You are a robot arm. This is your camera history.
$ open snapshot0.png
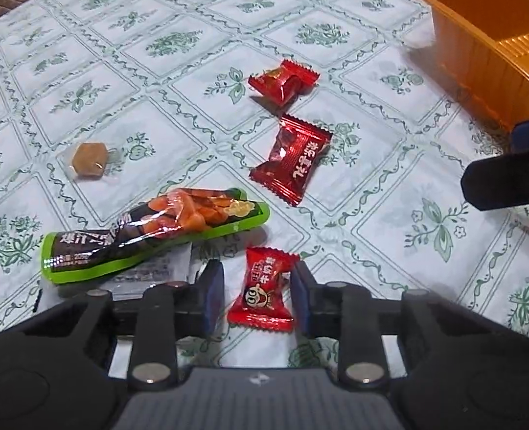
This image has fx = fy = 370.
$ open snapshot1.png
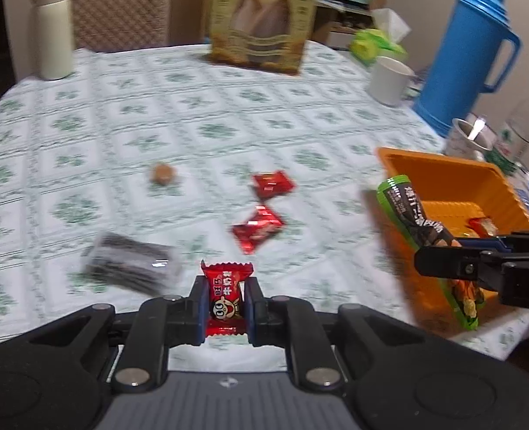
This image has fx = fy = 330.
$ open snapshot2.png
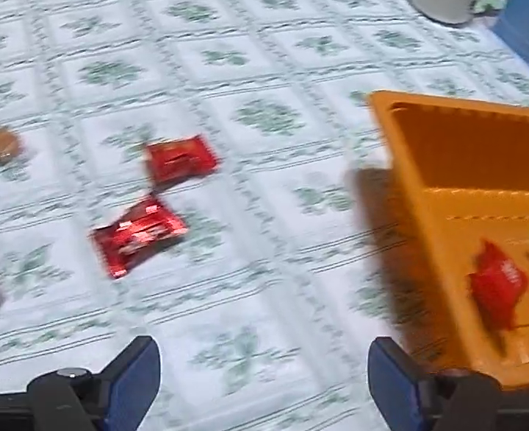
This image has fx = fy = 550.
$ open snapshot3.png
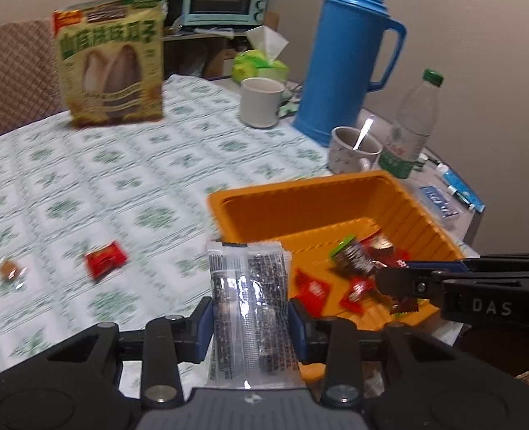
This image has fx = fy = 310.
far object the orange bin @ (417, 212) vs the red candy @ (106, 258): orange bin
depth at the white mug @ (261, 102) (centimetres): 56
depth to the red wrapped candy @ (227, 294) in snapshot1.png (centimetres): 14
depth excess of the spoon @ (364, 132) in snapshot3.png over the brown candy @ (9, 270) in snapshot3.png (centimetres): 26
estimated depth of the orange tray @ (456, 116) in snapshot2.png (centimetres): 37
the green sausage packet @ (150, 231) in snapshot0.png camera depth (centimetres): 16
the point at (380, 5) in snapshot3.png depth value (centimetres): 42
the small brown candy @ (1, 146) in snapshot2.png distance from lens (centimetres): 34
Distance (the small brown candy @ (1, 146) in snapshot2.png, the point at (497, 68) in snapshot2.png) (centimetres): 49
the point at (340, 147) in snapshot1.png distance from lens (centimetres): 47
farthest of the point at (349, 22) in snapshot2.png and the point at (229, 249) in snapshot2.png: point at (349, 22) in snapshot2.png
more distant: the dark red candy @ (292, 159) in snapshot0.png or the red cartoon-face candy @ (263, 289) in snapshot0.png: dark red candy
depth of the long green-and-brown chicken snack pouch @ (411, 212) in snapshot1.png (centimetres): 19
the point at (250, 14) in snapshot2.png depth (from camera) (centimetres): 53
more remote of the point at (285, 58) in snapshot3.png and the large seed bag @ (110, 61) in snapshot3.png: point at (285, 58) in snapshot3.png
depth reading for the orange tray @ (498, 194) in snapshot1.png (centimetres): 43
